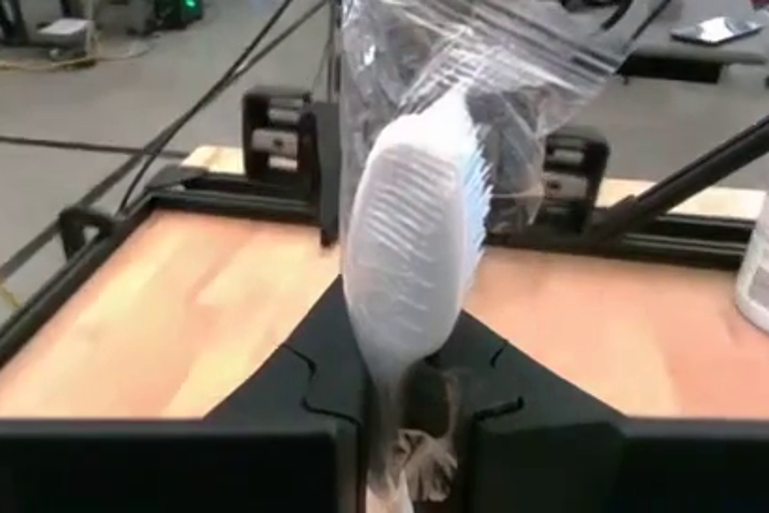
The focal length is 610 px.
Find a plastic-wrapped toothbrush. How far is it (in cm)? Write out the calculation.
Location: (422, 202)
Opposite edges: (345, 286), (460, 308)
Size in pixels = √((460 - 345)² + (308 - 286)²) = 117 px
True size ≈ 1.5 cm
Distance = focal length × true size / size in pixels = 610 × 1.5 / 117 = 7.8 cm
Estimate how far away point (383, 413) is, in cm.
8.1
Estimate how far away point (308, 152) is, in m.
0.320
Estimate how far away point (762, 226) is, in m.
0.502
